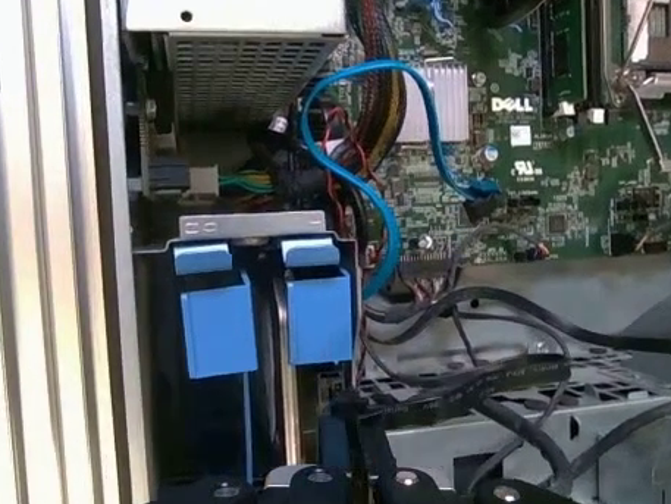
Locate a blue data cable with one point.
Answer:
(310,124)

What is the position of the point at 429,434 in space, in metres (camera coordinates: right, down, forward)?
(0.040, 0.079, 0.252)

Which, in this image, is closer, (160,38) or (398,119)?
(160,38)

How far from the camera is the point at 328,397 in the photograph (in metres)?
0.19

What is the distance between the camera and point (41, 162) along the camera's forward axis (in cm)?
30.1

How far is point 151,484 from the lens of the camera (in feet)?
0.53

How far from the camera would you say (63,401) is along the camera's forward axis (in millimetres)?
306

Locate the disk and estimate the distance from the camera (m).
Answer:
[319, 321], 0.179 m

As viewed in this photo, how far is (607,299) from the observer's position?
381 mm

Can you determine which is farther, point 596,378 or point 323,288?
point 596,378

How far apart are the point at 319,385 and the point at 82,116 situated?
215 millimetres

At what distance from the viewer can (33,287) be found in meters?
0.30

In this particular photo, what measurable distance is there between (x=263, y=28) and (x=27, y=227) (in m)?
0.20

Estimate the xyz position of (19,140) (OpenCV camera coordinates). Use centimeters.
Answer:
(-16.7, -5.9, 29.8)

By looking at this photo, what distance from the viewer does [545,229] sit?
35.5cm

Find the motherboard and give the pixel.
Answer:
[567,122]

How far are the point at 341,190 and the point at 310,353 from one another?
0.09 meters

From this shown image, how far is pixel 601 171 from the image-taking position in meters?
0.36

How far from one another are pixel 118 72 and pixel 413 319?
0.765 ft

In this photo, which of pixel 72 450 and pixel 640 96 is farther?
pixel 640 96
